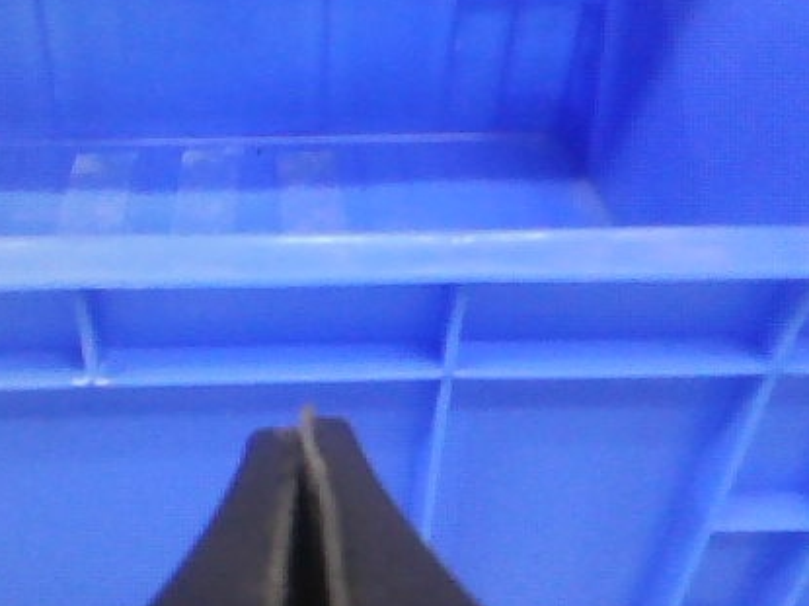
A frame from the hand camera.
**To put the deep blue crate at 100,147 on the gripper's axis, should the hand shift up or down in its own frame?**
down

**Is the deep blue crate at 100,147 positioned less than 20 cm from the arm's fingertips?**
no

